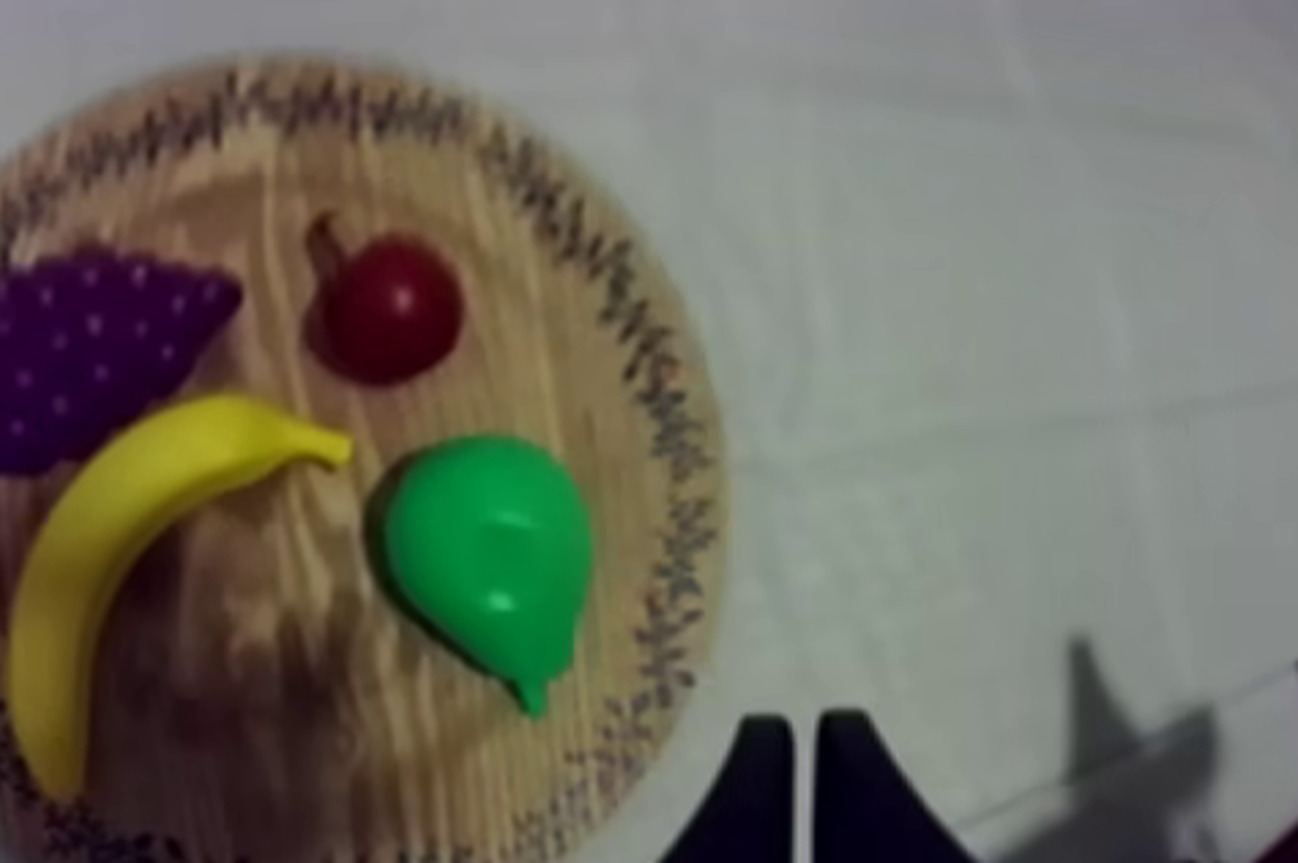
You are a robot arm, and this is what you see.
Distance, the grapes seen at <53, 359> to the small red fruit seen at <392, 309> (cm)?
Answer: Close to 11.5 cm.
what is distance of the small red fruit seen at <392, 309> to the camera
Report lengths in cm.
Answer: 32.5 cm, roughly.
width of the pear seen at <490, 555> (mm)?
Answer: My estimate is 80 mm.
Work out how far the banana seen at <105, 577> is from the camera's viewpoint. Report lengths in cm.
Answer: The depth is 27.5 cm.
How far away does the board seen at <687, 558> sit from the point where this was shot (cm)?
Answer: Estimated at 40.4 cm.
